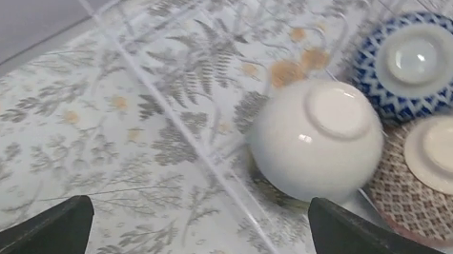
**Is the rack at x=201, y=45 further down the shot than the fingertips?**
No

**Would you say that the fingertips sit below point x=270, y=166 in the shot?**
Yes

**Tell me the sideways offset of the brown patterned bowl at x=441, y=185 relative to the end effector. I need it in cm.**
18.5 centimetres to the right

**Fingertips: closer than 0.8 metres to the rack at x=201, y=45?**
Yes

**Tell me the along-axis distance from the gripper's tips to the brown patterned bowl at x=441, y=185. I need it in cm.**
About 8.8 centimetres

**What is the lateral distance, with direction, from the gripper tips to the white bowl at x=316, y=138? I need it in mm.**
91 millimetres to the right

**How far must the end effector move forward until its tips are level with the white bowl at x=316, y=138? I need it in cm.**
About 12.3 centimetres

